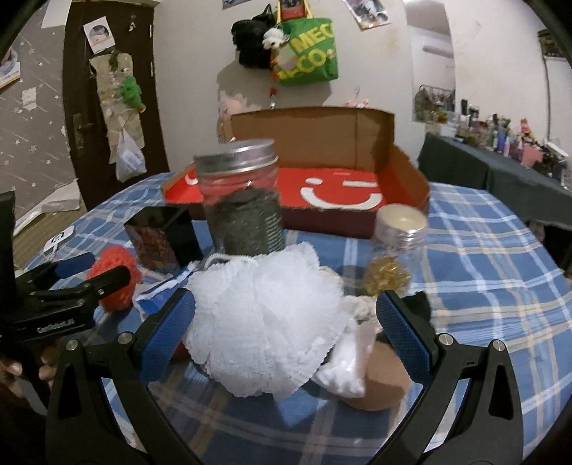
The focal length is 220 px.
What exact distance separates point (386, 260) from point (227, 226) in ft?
0.375

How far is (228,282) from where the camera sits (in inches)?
3.86

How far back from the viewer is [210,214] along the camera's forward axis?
14.7 centimetres

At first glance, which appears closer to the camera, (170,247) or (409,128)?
(170,247)

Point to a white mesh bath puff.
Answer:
[265, 322]

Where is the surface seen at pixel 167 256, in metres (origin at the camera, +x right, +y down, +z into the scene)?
(-0.115, 0.028, 0.195)

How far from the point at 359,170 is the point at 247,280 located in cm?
42.7

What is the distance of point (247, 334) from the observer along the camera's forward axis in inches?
3.24

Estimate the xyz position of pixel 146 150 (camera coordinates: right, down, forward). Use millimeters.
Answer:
(-1012, -572, 1327)

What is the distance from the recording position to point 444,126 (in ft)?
2.956

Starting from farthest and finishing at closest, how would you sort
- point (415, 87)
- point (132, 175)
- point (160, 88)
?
point (160, 88), point (132, 175), point (415, 87)

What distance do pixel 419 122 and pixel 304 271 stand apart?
53.22 inches

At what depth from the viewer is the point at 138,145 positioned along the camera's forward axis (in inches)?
48.45

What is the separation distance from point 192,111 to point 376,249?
5.298ft

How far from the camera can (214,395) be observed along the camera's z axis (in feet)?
0.362

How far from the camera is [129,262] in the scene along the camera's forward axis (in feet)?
0.576

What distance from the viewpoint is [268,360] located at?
0.261 ft

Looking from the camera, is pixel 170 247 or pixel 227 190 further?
pixel 170 247
